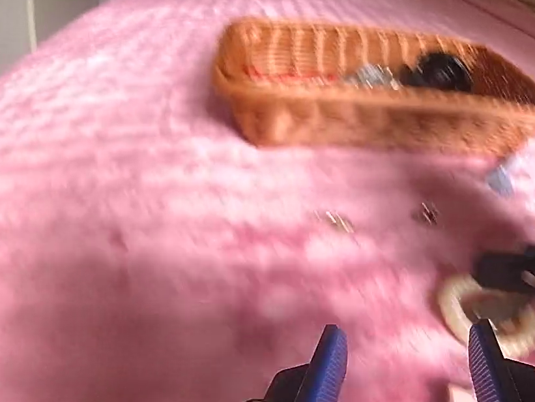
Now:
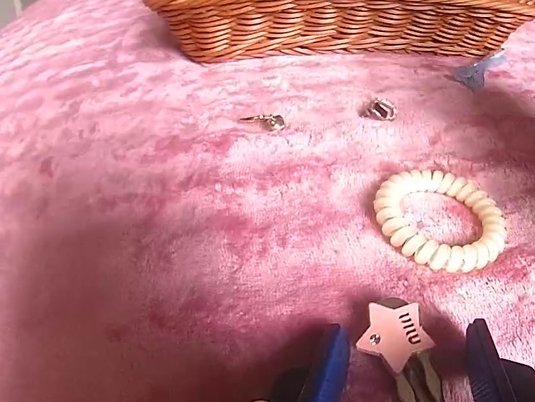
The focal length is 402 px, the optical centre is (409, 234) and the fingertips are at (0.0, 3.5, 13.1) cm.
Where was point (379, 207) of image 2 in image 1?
[442, 307]
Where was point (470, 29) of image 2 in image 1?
[497, 133]
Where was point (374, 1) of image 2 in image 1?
[421, 111]
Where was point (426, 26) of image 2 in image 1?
[460, 130]
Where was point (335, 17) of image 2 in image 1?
[384, 119]
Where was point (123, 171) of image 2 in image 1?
[206, 257]
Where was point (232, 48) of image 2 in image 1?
[288, 136]
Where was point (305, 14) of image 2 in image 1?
[359, 115]
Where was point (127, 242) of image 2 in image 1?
[227, 330]
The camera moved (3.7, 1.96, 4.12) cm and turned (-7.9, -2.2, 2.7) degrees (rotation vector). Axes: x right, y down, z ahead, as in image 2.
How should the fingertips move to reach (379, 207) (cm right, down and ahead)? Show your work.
Same point in image 1: (442, 307)
Lens distortion: small
Without the rotation = (442, 307) rotated by (7.9, 2.2, -2.7) degrees = (459, 249)
Disparity in x = 459 - 379 = 80 px
Pixels from centre = 459 - 409 = 50 px
Depth = (focal length * move right - pixels from centre * move ahead) / disparity = (402 * 3.7 - 50 * 4.12) / 80 = (1487.4 - 206) / 80 = 1281.4 / 80 = 16.0 cm
Right of the camera = (x - centre x) * depth / focal length = (379 - 409) * 16.0 / 402 = -1.2 cm
Down from the camera = (y - centre y) * depth / focal length = (207 - 234) * 16.0 / 402 = -1.1 cm
From the fingertips = (right, down, depth) - fingertips = (-1.2, -1.1, 16.0) - (0.0, 3.5, 13.1) = (-1.2, -4.6, 2.9) cm
Is that point where the fingertips would close? no
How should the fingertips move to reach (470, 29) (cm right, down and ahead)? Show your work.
Same point in image 1: (497, 133)
Lens distortion: large, but it mostly cancels out here
Without the rotation = (497, 133) rotated by (7.9, 2.2, -2.7) degrees = (511, 66)
Disparity in x = 511 - 470 = 41 px
Pixels from centre = 511 - 409 = 102 px
Depth = (focal length * move right - pixels from centre * move ahead) / disparity = (402 * 3.7 - 102 * 4.12) / 41 = (1487.4 - 420.24) / 41 = 1067.16 / 41 = 26.0 cm
Right of the camera: about 4.4 cm
Down from the camera: about -14.7 cm
From the fingertips = (right, down, depth) - fingertips = (4.4, -14.7, 26.0) - (0.0, 3.5, 13.1) = (4.4, -18.2, 12.9) cm
Is that point where the fingertips would close? no
